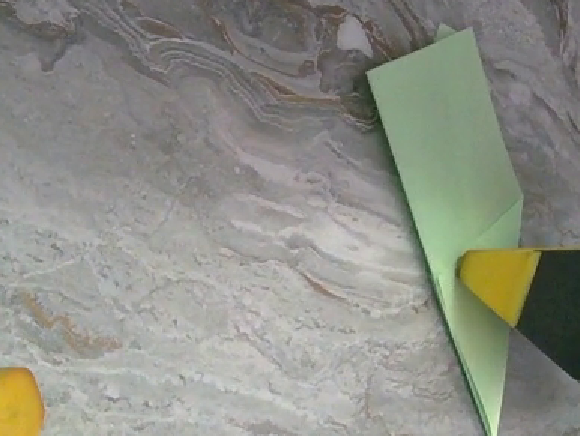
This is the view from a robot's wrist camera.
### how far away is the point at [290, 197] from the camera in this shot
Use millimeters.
In camera coordinates, the point at [290, 197] has a depth of 234 millimeters.

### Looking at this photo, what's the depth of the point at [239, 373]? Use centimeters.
From the lens, the point at [239, 373] is about 21.6 centimeters away.

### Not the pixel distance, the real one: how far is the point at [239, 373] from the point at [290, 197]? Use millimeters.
The real-world distance between the point at [239, 373] and the point at [290, 197] is approximately 69 millimeters.

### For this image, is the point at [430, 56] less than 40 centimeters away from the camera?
yes

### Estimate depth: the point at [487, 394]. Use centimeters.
From the viewpoint of this photo, the point at [487, 394] is 29.6 centimeters away.

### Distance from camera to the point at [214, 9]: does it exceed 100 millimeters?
yes

